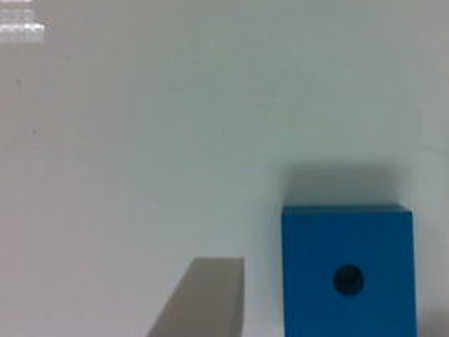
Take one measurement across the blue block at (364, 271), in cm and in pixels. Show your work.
Real size ~ 6.7 cm
Opposite edges: (284, 273), (413, 270)
Apparent size = sqrt((413 - 284)**2 + (273 - 270)**2) = 129 px
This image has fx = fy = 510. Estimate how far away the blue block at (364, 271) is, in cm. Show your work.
Distance = focal length * real size / apparent size = 510 * 6.7 / 129 = 26.5 cm
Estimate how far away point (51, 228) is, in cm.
30.4
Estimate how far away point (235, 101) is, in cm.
30.0
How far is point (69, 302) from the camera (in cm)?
30.4
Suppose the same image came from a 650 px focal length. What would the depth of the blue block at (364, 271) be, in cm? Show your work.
Distance = focal length * real size / apparent size = 650 * 6.7 / 129 = 33.8 cm
